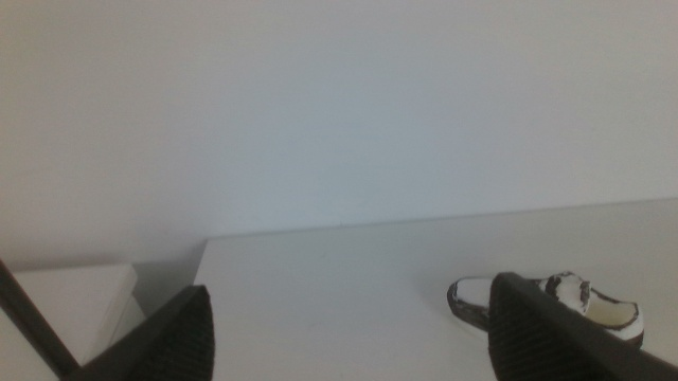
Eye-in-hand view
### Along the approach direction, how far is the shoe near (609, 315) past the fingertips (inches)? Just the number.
9.8

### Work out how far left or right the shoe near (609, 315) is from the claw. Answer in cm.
23.0 right

